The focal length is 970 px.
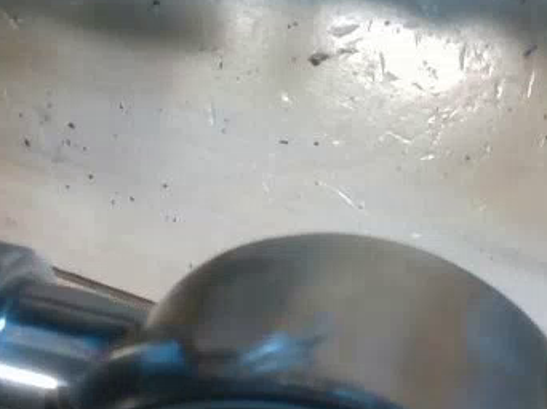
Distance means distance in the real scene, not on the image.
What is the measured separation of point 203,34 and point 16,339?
12.5cm

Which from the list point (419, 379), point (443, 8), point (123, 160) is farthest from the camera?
point (123, 160)

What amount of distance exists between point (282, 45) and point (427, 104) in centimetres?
3.7

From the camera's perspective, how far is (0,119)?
0.889 feet

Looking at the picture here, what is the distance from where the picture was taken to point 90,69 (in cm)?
25.3

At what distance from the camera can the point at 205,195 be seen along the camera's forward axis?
0.253 m

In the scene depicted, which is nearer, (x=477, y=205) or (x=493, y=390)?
(x=493, y=390)

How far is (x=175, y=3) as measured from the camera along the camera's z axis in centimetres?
23.6

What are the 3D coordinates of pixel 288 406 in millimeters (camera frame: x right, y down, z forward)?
(1, 19, 89)

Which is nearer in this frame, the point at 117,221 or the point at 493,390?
the point at 493,390

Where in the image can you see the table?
(416, 35)

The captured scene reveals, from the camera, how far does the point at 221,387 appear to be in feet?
0.300

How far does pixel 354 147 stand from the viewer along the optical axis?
0.755ft

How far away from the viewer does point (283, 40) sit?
0.748 feet

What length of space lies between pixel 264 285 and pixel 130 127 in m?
0.154

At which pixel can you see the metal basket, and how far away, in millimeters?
(336, 341), 97 millimeters

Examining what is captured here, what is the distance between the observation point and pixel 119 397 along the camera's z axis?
0.095m

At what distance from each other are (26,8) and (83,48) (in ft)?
0.059

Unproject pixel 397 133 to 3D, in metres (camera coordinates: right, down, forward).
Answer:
(0.028, -0.016, 0.225)
